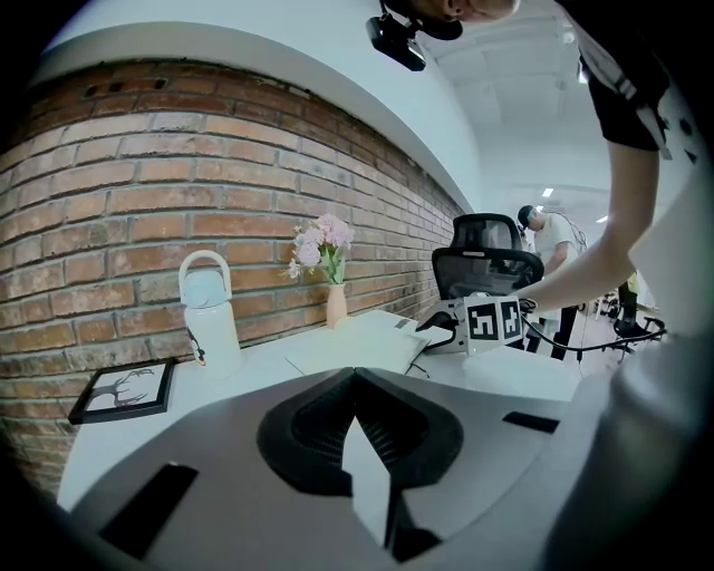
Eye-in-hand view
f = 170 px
[request] Distance of the surface at (270,320) from the lens? Round it.
[reply] Roughly 0.38 m.
[request] Does the notebook at (357,340) lie beyond 0.79 m of the camera? (Y/N)
[reply] N.
[request] Give me the depth of the surface at (278,151). Round it.
[reply] Roughly 0.33 m.
[request] I'd like the distance from the camera to the surface at (368,213). Round it.
[reply] Roughly 0.57 m.
[request] In this image, is the surface at (292,143) over 0.22 m away from the camera? (Y/N)
[reply] Y.
